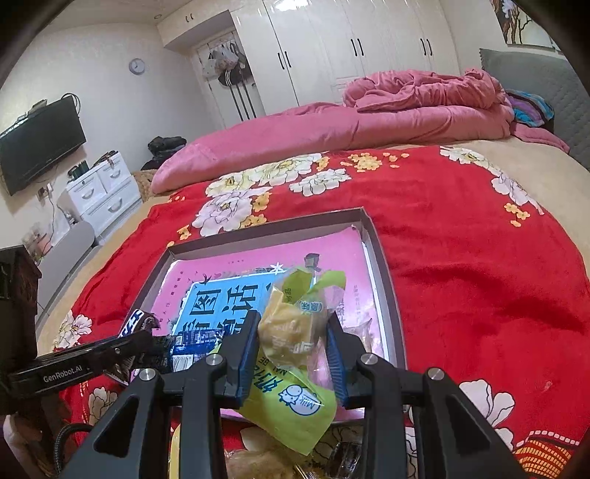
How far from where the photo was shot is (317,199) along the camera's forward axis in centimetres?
33.9

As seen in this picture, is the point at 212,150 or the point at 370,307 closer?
the point at 370,307

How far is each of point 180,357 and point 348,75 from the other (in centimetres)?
266.9

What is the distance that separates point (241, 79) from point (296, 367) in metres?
3.481

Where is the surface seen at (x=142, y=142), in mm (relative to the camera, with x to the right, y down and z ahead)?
(-1513, -1172, 1701)

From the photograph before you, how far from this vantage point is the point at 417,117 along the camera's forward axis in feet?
1.564

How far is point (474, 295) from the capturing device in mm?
158

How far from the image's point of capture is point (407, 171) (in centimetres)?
33.4

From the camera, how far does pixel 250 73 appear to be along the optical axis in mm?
2285

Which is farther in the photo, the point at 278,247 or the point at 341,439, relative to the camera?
the point at 278,247

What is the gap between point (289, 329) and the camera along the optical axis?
9.8cm

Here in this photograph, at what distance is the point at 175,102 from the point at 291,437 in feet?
10.415

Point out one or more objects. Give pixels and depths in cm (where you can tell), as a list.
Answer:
- yellow-green milk snack packet [291,339]: 9.7 cm
- TV [41,144]
- pink quilt [350,125]: 52.3 cm
- red floral blanket [479,258]: 17.0 cm

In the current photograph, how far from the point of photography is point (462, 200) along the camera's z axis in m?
0.243

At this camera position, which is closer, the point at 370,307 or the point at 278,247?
the point at 370,307

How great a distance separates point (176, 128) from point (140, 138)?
604 millimetres

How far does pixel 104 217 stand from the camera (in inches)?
43.68

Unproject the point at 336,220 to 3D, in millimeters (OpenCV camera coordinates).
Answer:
(55, -47, 275)
